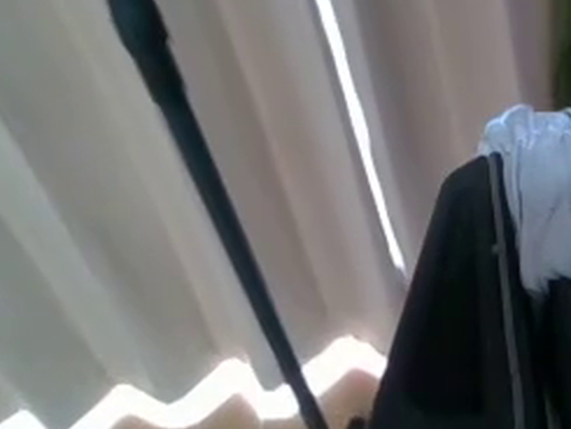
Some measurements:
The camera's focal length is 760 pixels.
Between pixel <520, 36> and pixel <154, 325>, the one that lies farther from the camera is pixel <154, 325>.
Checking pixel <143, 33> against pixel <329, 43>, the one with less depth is pixel <143, 33>.
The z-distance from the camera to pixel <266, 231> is 966 mm.
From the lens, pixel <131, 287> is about 1044 mm away.
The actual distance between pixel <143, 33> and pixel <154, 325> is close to 616 mm.
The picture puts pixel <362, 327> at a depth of 1067 mm.
